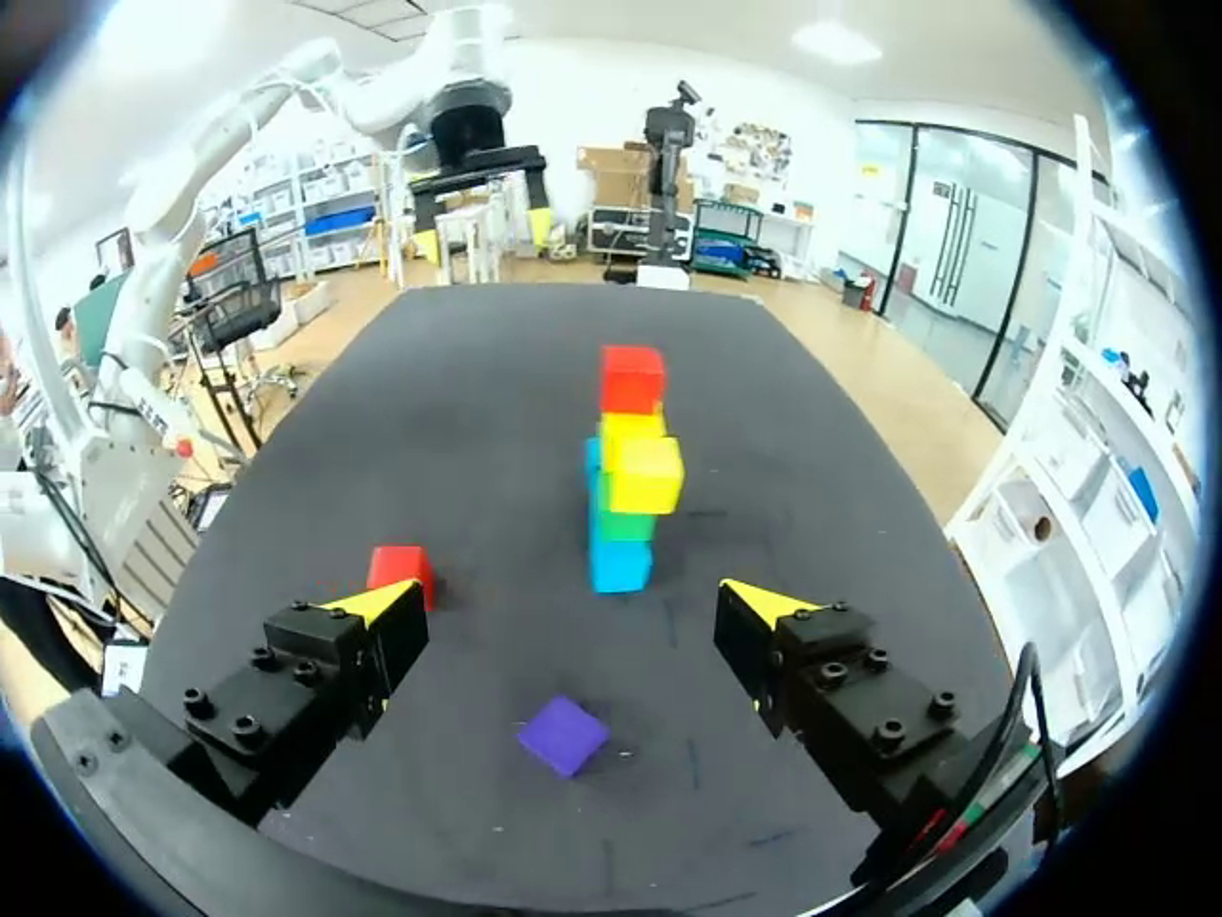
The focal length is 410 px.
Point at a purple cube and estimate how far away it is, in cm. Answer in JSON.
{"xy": [562, 736], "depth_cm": 14.5}
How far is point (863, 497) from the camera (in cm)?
30.3
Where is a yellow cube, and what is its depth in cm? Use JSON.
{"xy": [646, 482], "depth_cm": 19.7}
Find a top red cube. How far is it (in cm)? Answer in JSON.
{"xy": [634, 373], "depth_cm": 21.4}
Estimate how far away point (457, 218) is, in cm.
175.0
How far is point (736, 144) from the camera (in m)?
3.229
